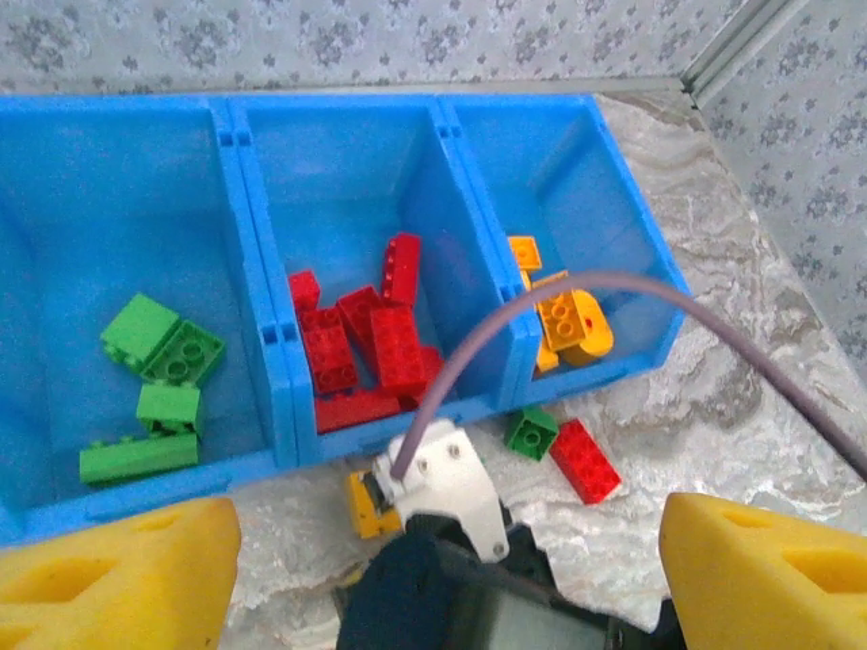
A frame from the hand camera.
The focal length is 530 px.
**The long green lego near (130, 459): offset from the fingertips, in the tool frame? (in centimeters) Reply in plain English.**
The TCP reaches the long green lego near (130, 459) after a tool-frame translation of 18.9 centimetres to the left, 13.7 centimetres down and 17.9 centimetres forward.

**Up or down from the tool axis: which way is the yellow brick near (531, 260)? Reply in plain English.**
In the gripper's frame, the vertical direction toward the yellow brick near (531, 260) is down.

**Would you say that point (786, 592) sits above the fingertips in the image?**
No.

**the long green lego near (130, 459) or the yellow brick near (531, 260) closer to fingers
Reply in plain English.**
Of the long green lego near (130, 459) and the yellow brick near (531, 260), the one closer to the gripper's fingertips is the long green lego.

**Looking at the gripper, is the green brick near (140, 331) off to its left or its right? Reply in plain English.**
To grasp the green brick near (140, 331), the jaws have to slide left.

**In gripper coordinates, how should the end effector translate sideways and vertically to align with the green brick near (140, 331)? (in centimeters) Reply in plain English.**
The in-plane displacement from the gripper axis to the green brick near (140, 331) amounts to 20.0 centimetres to the left and 8.0 centimetres down.

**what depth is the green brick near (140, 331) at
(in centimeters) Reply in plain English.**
The camera depth at the green brick near (140, 331) is 34.4 centimetres.

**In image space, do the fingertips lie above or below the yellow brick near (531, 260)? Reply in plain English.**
The fingertips appear below the yellow brick near (531, 260) in the photo.

